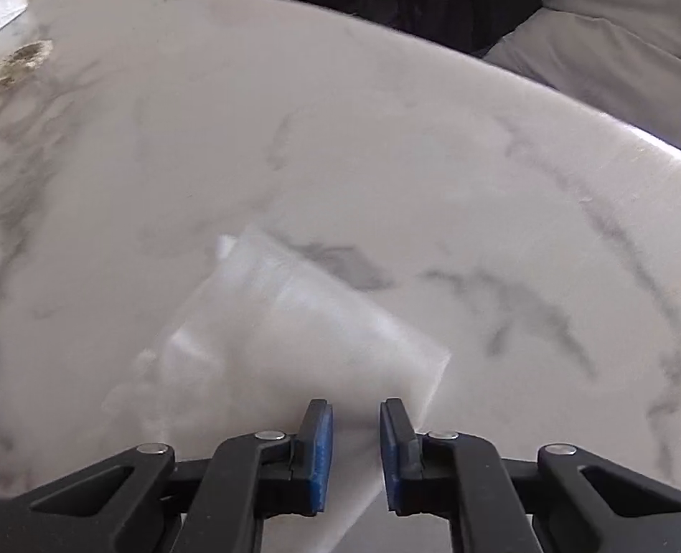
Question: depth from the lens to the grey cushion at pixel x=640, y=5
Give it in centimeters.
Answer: That's 66.5 cm.

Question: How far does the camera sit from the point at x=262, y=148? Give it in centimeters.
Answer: About 26.5 cm.

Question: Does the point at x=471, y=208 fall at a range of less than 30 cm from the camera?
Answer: yep

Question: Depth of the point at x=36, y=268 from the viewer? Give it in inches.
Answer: 9.1 in or so.

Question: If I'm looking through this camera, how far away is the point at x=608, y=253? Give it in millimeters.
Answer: 211 mm, roughly.

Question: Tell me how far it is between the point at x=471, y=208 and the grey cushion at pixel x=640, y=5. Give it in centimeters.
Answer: About 71.5 cm.

